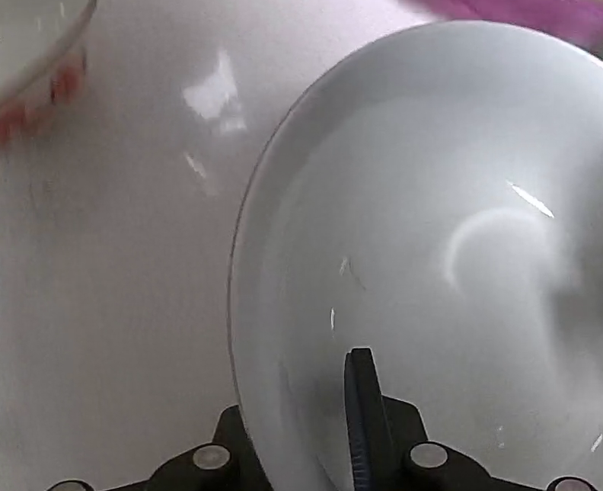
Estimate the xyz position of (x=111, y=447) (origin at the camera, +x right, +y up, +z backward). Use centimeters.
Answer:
(-8.2, -8.5, -17.7)

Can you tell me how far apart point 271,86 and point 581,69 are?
167mm

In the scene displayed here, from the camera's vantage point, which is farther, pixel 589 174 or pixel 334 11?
pixel 334 11

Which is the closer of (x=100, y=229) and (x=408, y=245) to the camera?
(x=408, y=245)

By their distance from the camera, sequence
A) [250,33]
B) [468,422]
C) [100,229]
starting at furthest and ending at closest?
[250,33] → [100,229] → [468,422]

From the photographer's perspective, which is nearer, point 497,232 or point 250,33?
point 497,232

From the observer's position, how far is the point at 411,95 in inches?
5.92

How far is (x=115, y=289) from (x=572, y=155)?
0.21 metres

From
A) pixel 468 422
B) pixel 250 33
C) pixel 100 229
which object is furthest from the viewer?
pixel 250 33

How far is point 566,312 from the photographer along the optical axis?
17.2 centimetres

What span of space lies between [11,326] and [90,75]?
150 mm

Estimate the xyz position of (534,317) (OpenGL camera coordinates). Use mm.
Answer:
(93, -29, -172)

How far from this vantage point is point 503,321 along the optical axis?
170 mm

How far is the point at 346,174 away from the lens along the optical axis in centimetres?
14.8

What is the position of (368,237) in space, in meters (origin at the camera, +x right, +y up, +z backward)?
(0.023, 0.003, -0.162)

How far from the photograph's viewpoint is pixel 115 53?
10.16 inches

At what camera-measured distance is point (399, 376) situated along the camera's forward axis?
0.16 m

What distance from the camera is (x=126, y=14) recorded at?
10.71 inches

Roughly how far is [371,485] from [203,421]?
0.13 metres

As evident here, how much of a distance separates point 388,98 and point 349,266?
0.189 ft

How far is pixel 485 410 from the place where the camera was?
0.16m

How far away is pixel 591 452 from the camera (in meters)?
0.15
